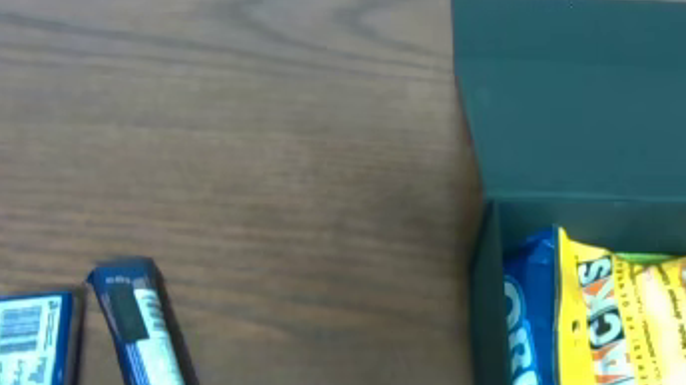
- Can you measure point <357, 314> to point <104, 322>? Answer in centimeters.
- approx. 13.7 cm
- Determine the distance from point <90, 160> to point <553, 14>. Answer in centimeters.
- approx. 34.3 cm
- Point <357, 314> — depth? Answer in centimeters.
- approx. 37.0 cm
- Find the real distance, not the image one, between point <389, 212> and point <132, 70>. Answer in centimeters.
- approx. 20.4 cm
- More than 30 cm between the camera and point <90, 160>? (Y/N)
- Y
